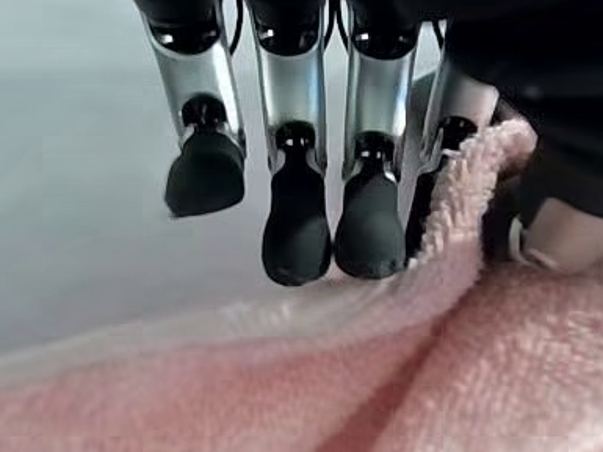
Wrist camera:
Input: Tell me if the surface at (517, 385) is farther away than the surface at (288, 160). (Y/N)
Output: N
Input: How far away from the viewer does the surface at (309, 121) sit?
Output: About 0.140 m
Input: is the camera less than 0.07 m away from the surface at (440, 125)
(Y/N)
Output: N
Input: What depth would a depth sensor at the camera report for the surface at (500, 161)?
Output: About 0.124 m
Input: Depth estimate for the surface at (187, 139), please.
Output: About 0.128 m
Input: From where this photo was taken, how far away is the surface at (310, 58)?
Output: About 0.128 m
